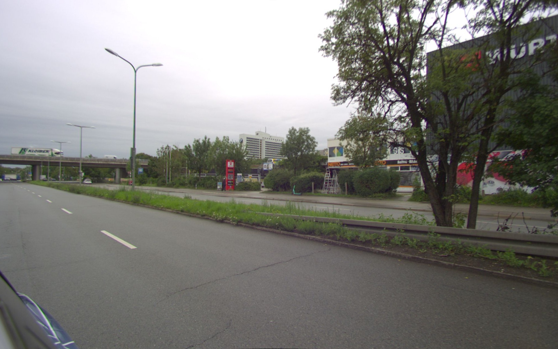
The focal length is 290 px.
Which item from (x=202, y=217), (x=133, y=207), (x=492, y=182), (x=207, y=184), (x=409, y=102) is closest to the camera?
(x=409, y=102)

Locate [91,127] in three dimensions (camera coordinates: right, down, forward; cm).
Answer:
(-2489, -611, 3951)

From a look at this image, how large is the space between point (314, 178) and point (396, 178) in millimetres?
8071

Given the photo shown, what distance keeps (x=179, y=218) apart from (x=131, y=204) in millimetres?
7833

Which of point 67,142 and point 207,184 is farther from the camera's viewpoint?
point 67,142

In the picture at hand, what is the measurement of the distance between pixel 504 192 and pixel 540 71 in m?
17.8

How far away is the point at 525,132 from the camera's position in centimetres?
512

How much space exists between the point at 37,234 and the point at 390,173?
24597mm

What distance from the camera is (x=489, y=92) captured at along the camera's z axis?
5.17 m

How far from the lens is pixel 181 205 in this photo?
12635 mm

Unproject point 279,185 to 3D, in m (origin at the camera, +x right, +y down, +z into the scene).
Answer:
(0.56, 1.43, 34.35)

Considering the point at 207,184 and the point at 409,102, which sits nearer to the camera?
the point at 409,102

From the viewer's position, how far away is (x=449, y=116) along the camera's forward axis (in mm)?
5375

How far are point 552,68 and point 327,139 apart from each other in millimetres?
41673

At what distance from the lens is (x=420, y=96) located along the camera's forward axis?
579 centimetres

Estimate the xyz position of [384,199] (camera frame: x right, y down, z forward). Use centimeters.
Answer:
(897, 205, 2371)

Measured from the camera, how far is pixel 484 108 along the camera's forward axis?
5384 millimetres

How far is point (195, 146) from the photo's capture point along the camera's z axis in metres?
49.4

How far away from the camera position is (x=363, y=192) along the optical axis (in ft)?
82.7

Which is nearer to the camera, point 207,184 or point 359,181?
point 359,181

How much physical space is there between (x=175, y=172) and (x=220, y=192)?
2223 cm

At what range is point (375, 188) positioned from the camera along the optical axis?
80.3 feet

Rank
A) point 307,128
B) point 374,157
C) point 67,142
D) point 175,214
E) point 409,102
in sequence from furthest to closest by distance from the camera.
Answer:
point 67,142 → point 307,128 → point 374,157 → point 175,214 → point 409,102
